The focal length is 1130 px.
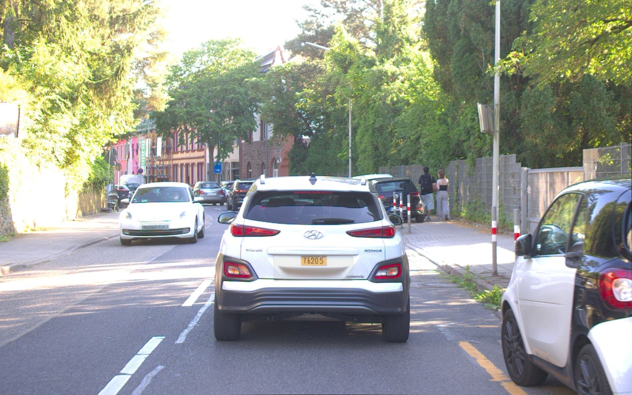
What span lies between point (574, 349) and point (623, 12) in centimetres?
1133

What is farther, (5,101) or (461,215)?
(461,215)

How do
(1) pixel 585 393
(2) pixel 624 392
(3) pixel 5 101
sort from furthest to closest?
1. (3) pixel 5 101
2. (1) pixel 585 393
3. (2) pixel 624 392

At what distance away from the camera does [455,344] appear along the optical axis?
10.9m

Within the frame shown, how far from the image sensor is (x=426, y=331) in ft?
38.4

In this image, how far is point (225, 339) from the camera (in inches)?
395

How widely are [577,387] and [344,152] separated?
5754 centimetres

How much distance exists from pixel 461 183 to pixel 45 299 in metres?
24.2

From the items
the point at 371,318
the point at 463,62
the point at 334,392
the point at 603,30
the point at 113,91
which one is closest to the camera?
the point at 334,392

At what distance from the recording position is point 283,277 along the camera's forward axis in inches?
380

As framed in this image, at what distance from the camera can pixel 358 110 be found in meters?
65.4

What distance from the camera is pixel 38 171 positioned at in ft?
109

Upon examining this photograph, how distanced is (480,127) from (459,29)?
3.12 metres

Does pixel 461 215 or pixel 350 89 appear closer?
pixel 461 215

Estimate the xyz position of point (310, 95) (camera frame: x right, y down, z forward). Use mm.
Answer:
(-233, -5999, 69739)

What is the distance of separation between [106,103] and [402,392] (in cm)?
3024

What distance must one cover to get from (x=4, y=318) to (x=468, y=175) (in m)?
24.6

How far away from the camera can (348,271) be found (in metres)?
9.68

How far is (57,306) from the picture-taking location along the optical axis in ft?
45.8

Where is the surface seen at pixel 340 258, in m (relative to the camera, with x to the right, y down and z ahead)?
(0.23, 0.55, 9.65)

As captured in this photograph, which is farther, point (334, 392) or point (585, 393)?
point (334, 392)

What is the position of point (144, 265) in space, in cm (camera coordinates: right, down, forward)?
(-308, 130, 2057)

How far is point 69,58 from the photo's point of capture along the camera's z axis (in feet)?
120
